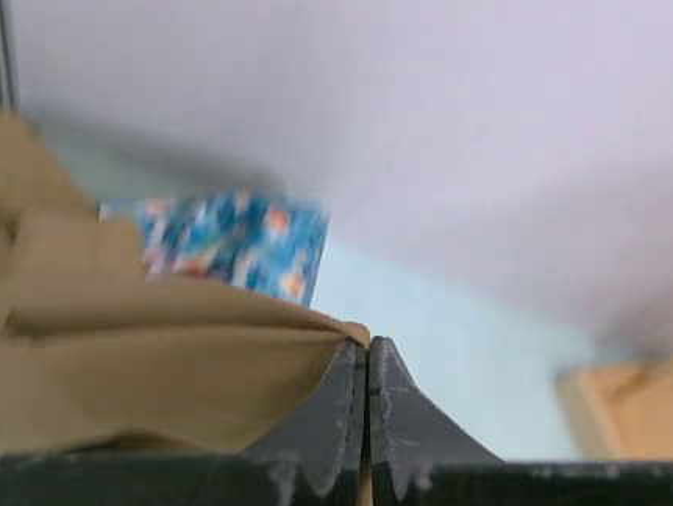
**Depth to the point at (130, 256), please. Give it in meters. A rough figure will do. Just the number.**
0.59

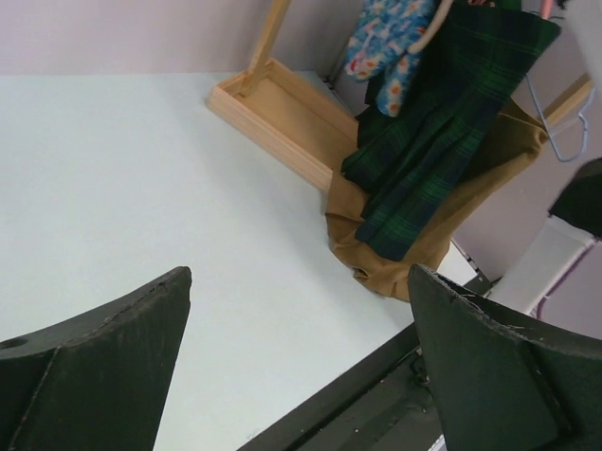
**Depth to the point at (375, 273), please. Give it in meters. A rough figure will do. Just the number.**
0.68

